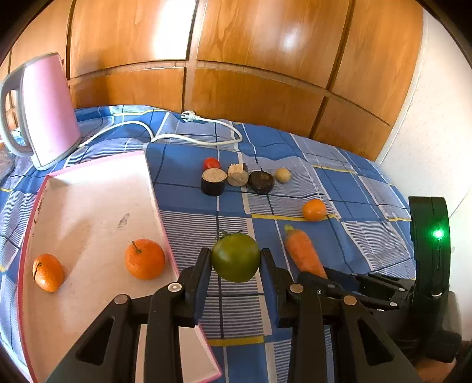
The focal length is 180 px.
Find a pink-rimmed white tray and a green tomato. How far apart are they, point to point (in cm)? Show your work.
Pink-rimmed white tray: pixel (91, 208), depth ≈ 18.6 cm
Green tomato: pixel (235, 254), depth ≈ 10.6 cm
Gap in the image plane ≈ 19.3 cm
Depth gap = 18.6 - 10.6 = 8.0 cm
Total distance = √(gap in the image plane² + depth gap²) = √(19.3² + 8.0²) = 20.9 cm
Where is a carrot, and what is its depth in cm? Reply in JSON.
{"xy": [298, 245], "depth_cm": 19.2}
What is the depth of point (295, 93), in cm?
40.5
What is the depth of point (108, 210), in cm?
19.1
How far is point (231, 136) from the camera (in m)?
0.38
